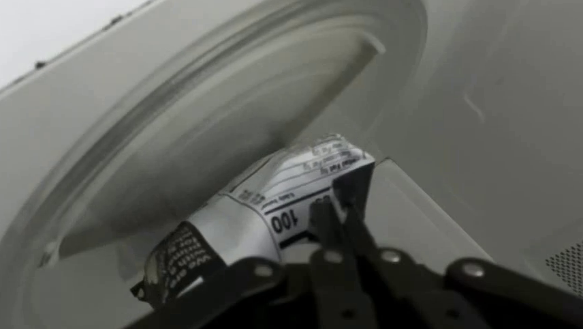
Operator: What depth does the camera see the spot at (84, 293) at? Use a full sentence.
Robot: The camera is separated from the spot at (84, 293) by 24.6 cm.
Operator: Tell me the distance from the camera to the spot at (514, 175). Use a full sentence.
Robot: From the lens, the spot at (514, 175) is about 35.9 cm away.
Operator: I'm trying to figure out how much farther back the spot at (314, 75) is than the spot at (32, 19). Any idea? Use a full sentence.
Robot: From the viewpoint, the spot at (314, 75) is farther than the spot at (32, 19) by approximately 11.7 cm.
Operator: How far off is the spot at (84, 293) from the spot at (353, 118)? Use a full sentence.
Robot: As the crow flies, the spot at (353, 118) to the spot at (84, 293) is 19.0 cm.
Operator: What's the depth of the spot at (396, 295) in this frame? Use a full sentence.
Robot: From the look of it, the spot at (396, 295) is 11.0 cm from the camera.
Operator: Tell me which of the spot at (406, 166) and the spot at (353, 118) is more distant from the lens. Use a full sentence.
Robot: Of the spot at (406, 166) and the spot at (353, 118), the one sitting further away is the spot at (406, 166).
